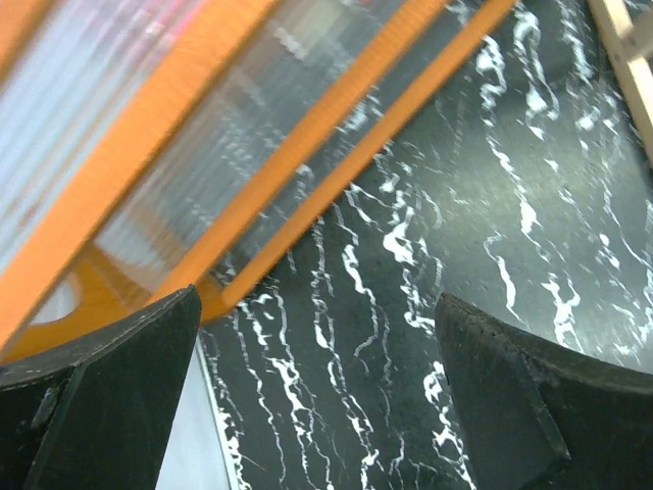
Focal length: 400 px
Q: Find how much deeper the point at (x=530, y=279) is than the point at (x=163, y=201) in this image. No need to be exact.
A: 67mm
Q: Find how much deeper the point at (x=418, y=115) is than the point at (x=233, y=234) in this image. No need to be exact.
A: 119mm
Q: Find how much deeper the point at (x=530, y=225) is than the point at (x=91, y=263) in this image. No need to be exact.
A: 57mm
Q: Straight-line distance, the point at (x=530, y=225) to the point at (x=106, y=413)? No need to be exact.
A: 390mm
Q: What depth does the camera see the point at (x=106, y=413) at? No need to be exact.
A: 86mm
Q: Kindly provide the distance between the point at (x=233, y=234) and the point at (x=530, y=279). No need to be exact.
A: 283mm
